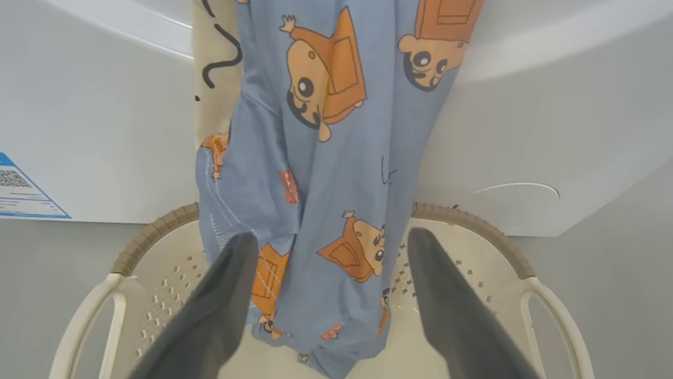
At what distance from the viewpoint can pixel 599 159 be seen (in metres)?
0.301

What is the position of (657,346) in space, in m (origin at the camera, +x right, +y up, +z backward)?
(0.353, -0.174, -0.408)

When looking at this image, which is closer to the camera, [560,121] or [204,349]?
[204,349]

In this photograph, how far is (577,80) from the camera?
0.221 metres

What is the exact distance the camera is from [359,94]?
0.546 ft

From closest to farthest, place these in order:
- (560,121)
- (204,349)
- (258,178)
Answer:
(204,349) → (258,178) → (560,121)

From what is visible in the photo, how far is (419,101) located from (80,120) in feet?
0.711

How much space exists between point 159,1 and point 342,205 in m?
0.142

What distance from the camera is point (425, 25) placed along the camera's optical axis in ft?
0.525

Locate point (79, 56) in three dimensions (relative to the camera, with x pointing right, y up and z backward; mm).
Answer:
(-139, 72, -200)

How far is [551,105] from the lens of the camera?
0.241 metres

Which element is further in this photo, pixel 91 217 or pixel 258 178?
pixel 91 217

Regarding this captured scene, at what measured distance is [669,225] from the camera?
49.3cm

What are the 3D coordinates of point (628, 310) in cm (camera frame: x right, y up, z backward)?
(33.0, -13.7, -42.4)

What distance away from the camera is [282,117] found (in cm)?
17.8

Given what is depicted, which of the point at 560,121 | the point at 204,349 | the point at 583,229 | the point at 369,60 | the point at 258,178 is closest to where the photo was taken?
the point at 204,349

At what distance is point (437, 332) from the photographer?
0.082 m

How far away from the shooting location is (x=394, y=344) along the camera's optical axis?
371 mm

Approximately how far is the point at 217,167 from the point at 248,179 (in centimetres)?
2.4

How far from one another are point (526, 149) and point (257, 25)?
0.223m

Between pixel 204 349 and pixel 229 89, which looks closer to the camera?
pixel 204 349

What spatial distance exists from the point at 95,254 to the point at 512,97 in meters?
0.408
